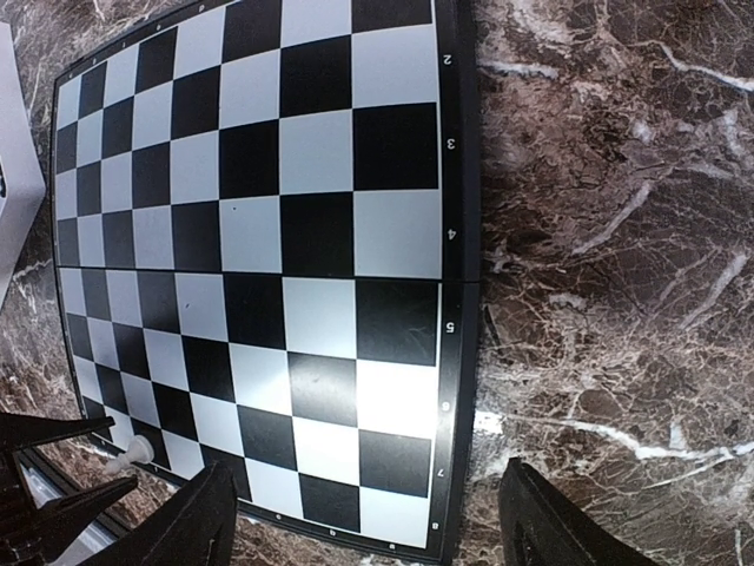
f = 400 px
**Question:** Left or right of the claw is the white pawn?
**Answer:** Left, as far as I can tell.

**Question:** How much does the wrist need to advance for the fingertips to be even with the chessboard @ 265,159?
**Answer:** 100 mm forward.

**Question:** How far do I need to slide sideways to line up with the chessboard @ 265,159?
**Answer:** That's 42 mm left.

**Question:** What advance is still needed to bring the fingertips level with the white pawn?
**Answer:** That'd be 81 mm.

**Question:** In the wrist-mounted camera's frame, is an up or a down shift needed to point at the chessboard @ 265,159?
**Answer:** That's a move up.

